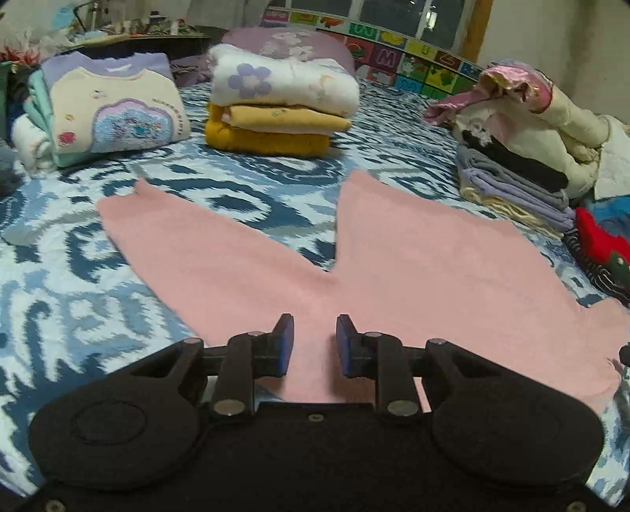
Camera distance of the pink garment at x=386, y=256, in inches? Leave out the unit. 10.1
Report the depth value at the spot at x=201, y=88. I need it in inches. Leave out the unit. 31.1
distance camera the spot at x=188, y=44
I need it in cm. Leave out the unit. 125.0
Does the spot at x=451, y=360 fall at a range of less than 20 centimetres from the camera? yes
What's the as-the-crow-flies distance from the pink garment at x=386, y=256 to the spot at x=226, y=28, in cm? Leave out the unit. 178.5
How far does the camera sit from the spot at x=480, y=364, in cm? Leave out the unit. 7.4
